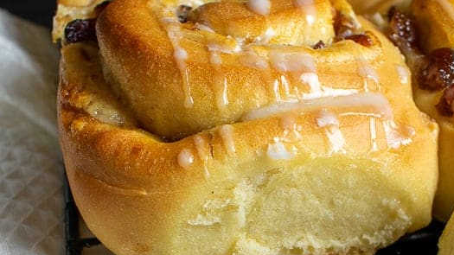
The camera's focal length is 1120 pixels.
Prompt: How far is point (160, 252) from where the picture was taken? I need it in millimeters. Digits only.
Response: 238

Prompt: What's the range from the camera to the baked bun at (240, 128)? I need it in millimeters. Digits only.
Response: 233

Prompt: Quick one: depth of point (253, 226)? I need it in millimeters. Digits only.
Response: 243

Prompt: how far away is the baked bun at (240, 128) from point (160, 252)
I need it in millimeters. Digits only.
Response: 31

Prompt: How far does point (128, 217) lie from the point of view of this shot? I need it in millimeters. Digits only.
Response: 235

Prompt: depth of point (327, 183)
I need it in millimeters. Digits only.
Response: 241

